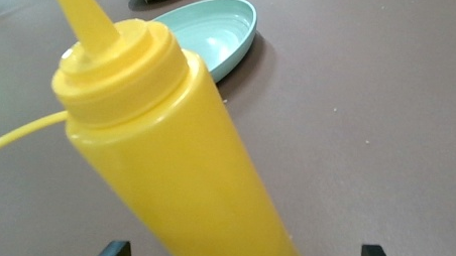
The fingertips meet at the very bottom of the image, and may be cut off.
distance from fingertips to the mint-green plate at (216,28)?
336 millimetres.
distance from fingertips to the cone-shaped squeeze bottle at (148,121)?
85 millimetres.
